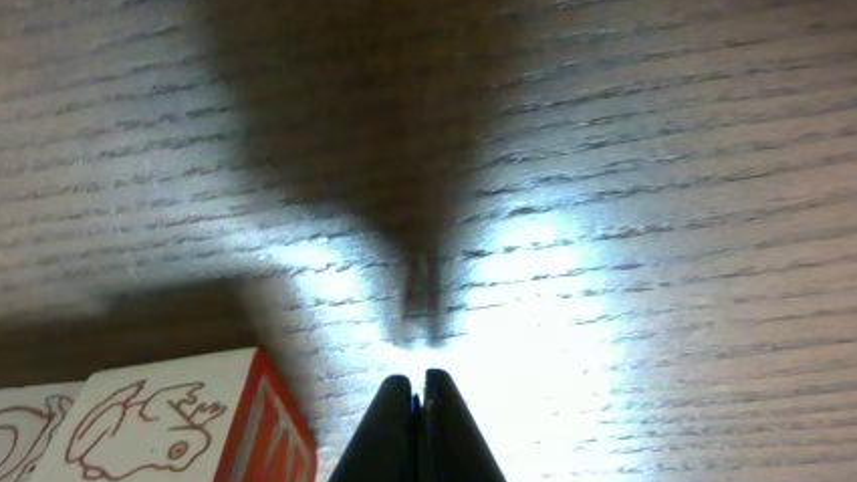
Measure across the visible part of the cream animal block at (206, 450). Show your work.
Real size ≈ 4.2 cm
Edge pixels: (49, 450), (315, 450)
Size in the image = 315 - 49 = 266 px
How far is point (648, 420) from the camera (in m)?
0.109
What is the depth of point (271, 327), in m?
0.102
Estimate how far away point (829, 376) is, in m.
0.102
